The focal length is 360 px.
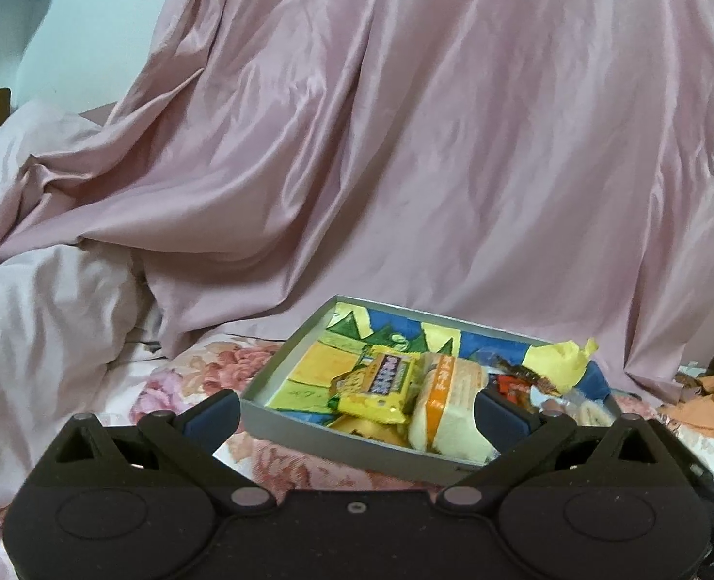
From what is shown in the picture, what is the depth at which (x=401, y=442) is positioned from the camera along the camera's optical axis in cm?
25.0

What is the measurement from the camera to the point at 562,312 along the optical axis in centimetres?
54.3

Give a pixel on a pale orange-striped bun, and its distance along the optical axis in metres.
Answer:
(443,407), 0.243 metres

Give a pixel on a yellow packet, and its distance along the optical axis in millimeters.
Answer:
(384, 384), 289 millimeters

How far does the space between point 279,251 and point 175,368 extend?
7.98 inches

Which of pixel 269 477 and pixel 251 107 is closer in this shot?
pixel 269 477

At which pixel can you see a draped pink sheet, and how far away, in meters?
[401, 164], 0.526 meters

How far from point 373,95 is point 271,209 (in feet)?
0.600

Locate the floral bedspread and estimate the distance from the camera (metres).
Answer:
[198, 373], 0.333 metres

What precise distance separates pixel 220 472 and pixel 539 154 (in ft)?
1.678

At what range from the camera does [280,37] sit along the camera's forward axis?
41.1 centimetres

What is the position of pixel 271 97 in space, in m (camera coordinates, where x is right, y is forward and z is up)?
(-0.113, 0.424, 0.258)

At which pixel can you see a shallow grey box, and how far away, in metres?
[333,433], 0.242 metres

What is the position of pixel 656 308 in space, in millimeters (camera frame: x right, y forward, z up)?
(534, 483, -26)

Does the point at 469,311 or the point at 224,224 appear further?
the point at 469,311

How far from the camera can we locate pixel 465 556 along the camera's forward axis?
43 mm

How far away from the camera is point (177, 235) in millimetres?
341

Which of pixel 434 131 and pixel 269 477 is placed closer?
pixel 269 477

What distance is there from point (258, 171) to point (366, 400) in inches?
10.35

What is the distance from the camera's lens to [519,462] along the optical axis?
0.068 metres

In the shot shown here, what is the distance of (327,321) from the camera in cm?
46.8

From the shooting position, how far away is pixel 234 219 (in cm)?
36.9
